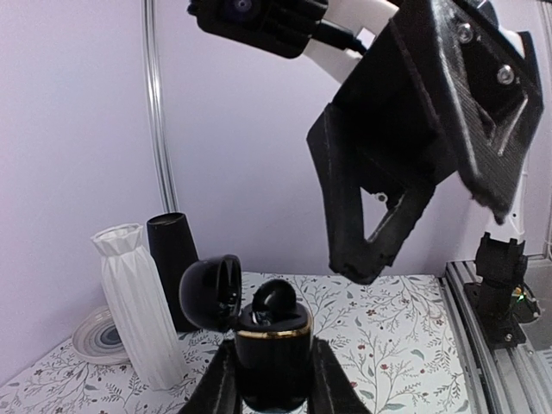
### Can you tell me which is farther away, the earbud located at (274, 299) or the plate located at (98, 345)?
My answer is the plate.

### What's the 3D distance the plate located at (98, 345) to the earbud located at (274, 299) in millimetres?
Approximately 538 millimeters.

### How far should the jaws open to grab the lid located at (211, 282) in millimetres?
The lid located at (211, 282): about 17 millimeters.

